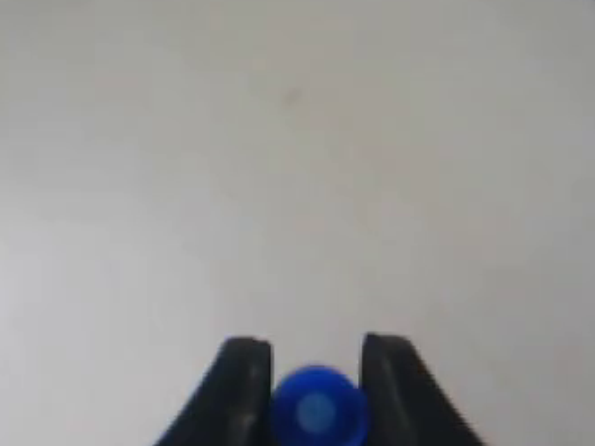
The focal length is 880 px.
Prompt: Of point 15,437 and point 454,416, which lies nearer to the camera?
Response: point 454,416

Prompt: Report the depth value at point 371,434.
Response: 10.2 cm

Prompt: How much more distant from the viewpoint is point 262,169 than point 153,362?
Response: 6.3 cm

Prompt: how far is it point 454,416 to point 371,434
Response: 1.1 cm

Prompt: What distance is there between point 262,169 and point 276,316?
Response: 8.4 cm

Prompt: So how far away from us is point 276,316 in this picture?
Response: 38.4 cm

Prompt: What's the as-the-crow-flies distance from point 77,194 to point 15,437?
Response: 12.0 cm

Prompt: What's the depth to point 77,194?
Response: 42.2 cm

